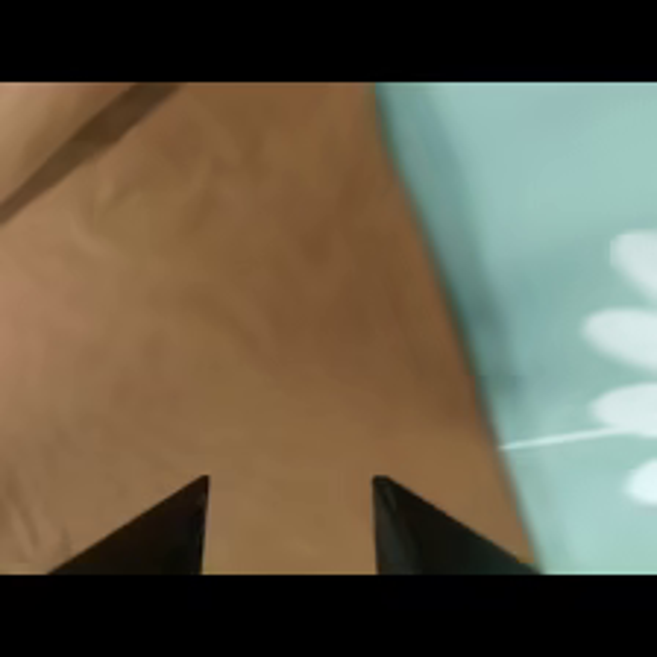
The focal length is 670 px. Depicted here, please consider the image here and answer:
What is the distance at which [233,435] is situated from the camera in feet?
0.851

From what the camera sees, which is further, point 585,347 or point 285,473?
point 285,473

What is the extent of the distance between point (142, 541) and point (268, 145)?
128 millimetres

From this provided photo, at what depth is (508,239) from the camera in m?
0.176

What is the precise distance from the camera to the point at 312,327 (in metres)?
0.223

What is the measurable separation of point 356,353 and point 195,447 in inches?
3.59

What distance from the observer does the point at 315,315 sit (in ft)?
0.726

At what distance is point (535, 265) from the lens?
0.570 feet

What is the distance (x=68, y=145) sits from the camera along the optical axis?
0.264 metres

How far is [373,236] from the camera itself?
7.83 inches

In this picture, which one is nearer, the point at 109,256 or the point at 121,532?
the point at 121,532

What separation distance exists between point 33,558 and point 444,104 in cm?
30.9

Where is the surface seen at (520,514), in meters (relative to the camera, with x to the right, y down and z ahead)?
(0.069, 0.044, 0.198)

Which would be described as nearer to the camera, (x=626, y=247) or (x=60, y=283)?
(x=626, y=247)

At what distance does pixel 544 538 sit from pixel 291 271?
0.112m

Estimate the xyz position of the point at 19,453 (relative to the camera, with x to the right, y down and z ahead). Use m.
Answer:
(-0.140, 0.047, 0.355)

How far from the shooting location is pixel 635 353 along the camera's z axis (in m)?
0.166

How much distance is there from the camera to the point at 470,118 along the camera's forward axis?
0.172 metres

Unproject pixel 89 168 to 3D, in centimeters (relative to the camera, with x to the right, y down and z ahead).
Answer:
(-7.6, -7.6, 26.2)

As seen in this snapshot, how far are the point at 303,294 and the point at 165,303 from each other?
66 mm

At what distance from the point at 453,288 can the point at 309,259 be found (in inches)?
1.92
